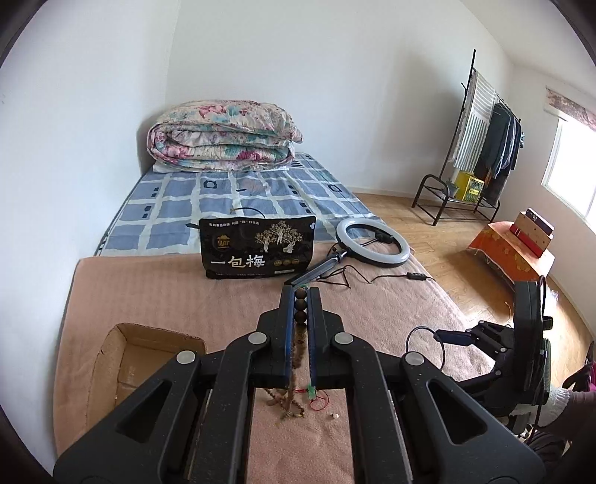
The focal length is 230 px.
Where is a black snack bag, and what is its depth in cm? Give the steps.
Position in the image: (238, 247)
Edges: (201, 248), (312, 245)
Size in pixels = √((312 − 201)² + (248 − 245)²) = 111 px
Physical size ≈ 23.3 cm
Depth = focal length × physical size ÷ size in pixels = 230 × 23.3 ÷ 111 = 48.3 cm
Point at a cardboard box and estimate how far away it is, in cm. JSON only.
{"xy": [133, 352], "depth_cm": 27.7}
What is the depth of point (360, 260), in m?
0.631
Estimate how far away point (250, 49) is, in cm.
106.2
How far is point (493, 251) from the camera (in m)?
1.276
